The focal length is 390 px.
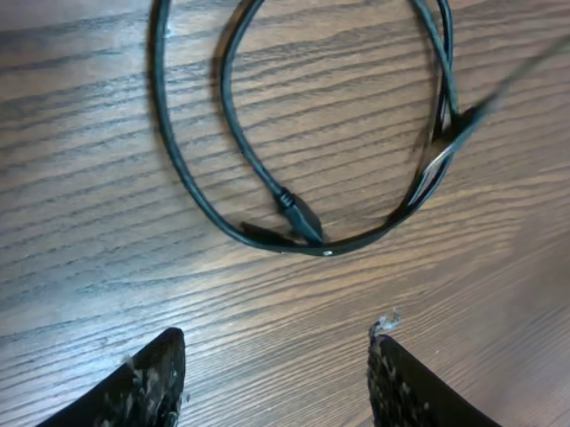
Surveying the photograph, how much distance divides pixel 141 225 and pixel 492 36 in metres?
0.236

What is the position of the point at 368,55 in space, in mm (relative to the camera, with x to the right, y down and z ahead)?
(44, -83, 201)

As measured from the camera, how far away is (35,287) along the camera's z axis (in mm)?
156

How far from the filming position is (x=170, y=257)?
18.1 cm

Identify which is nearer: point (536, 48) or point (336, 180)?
point (336, 180)

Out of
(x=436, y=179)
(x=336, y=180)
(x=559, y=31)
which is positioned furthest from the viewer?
(x=559, y=31)

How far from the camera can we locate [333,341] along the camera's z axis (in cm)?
25.5

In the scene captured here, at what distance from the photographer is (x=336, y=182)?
21.6cm

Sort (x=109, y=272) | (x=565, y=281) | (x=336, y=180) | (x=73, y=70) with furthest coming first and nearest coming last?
(x=565, y=281) → (x=336, y=180) → (x=109, y=272) → (x=73, y=70)

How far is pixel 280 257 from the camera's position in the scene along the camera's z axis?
0.698ft

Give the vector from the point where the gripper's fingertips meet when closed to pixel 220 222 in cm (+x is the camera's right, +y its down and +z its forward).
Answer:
(-2.9, -3.0, 8.8)

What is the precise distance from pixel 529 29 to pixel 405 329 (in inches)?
8.85

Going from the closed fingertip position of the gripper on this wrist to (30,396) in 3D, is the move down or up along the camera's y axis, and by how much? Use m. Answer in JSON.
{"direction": "down", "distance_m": 0.048}

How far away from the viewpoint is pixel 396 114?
22.2cm

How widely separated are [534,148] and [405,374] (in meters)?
0.299

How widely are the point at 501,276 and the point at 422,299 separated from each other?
0.326ft

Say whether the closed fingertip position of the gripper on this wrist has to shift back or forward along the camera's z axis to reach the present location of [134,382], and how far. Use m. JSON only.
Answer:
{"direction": "back", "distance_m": 0.029}

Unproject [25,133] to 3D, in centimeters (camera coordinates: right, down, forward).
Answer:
(-9.5, -2.9, 13.9)

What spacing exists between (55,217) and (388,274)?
0.655ft

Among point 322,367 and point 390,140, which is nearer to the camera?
point 390,140

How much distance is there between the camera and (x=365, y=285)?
254 mm

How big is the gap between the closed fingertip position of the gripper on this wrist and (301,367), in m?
0.167

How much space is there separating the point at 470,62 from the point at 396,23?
0.221 ft

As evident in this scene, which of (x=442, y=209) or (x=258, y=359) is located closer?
(x=258, y=359)

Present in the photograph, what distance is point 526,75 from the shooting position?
26.8 centimetres

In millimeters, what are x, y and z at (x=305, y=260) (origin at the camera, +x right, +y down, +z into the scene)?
(12, 27, 223)

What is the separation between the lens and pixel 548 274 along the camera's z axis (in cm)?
37.9
